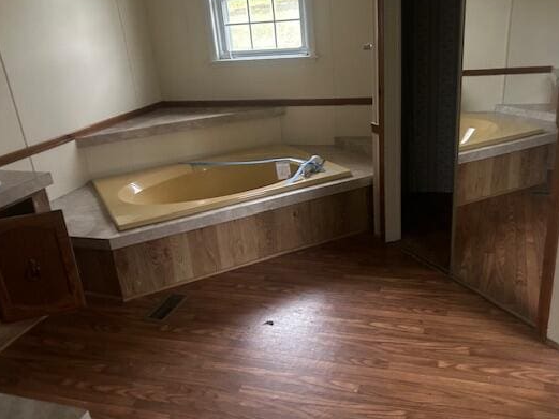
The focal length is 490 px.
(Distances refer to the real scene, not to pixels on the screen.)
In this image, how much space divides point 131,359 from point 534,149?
1844mm

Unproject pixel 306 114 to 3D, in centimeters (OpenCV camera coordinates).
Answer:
(20, -71, 363)

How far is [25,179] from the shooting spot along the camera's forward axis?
2.21 metres

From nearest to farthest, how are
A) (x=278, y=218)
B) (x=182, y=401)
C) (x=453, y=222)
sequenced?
(x=182, y=401)
(x=453, y=222)
(x=278, y=218)

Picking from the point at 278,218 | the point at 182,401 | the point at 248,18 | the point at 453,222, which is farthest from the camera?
the point at 248,18

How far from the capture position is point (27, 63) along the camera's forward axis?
2.74 meters

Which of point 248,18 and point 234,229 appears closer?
point 234,229

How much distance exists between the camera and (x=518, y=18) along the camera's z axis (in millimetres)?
1872

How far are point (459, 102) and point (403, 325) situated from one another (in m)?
1.03

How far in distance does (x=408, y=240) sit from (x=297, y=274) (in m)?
0.74

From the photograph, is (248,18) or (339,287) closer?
(339,287)

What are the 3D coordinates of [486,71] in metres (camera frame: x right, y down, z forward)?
(0.88, -0.59, 2.05)

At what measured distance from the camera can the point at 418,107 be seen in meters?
3.12

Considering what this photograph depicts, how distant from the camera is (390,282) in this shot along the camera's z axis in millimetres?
2487

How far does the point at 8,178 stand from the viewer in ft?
7.41

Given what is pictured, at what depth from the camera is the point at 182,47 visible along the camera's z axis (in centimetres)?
374

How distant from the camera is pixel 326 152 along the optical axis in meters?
3.49

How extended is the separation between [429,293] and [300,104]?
182 centimetres

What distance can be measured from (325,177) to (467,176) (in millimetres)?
877

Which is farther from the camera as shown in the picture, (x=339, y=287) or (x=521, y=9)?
(x=339, y=287)

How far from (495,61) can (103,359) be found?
2.07 meters

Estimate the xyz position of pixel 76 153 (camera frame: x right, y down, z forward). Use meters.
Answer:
(-1.29, -0.36, 3.17)

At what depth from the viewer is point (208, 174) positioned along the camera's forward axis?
11.0ft
